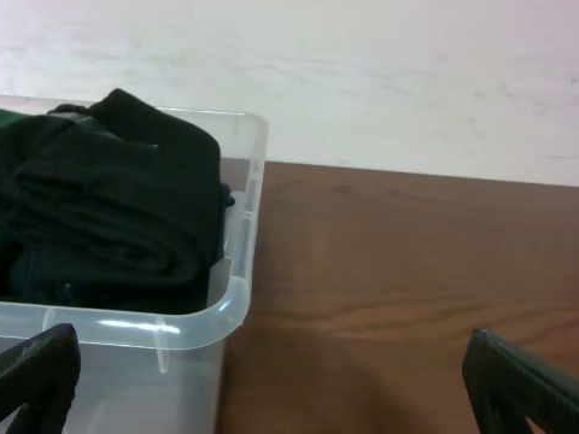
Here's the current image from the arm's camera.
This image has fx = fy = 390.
I need to point straight at the container located at (146, 379). How much left/right, how much up/down (centimetres)?

left: 6.2, down: 8.4

Need depth of the container located at (146, 379) from the camera. Measure in centimetres. Just the number.

19.4

